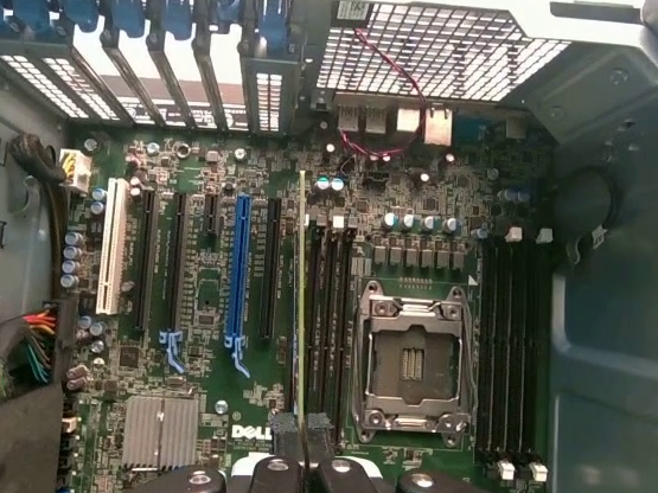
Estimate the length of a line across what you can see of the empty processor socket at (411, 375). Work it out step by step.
Physical span ≈ 8.4 cm
Edges: (409, 430), (416, 298)
Apparent span = √((416 − 409)² + (430 − 298)²) = 132 px
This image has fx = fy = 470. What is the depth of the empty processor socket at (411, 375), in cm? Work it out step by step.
Distance from the camera = focal length × physical span / apparent span = 470 × 8.4 / 132 = 29.9 cm
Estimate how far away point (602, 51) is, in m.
0.204
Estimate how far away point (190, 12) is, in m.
0.198
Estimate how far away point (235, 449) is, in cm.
29.8
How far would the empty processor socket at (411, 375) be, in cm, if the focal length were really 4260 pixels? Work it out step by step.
Distance from the camera = focal length × physical span / apparent span = 4260 × 8.4 / 132 = 271.1 cm
